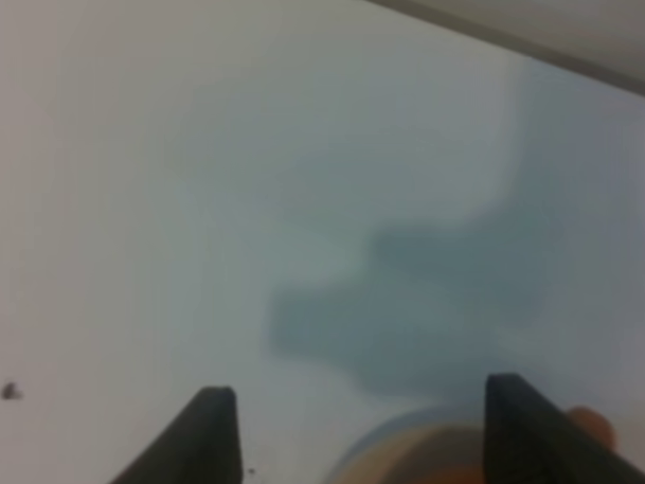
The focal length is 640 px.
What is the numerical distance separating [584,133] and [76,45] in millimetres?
197

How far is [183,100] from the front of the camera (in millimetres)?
249

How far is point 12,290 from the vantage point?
22.7cm

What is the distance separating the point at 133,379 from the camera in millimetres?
227

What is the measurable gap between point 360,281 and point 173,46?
0.116 meters

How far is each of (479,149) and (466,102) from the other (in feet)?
0.067

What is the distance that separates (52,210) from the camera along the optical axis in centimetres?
23.5

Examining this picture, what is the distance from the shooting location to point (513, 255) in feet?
0.783

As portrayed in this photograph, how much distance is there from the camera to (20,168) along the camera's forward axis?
237mm

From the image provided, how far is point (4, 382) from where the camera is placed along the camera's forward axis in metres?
0.220

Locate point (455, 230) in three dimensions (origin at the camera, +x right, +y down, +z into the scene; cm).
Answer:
(5.0, -0.4, 24.0)

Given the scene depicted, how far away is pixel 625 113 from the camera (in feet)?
0.828

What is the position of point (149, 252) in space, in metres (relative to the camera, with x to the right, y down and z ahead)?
(-0.063, 0.004, 0.237)

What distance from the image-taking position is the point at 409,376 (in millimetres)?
232

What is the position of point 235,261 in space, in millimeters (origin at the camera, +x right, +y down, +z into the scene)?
(-32, 7, 234)

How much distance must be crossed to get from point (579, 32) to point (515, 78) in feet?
0.218

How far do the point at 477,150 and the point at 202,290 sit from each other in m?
0.116

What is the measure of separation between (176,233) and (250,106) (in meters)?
0.056
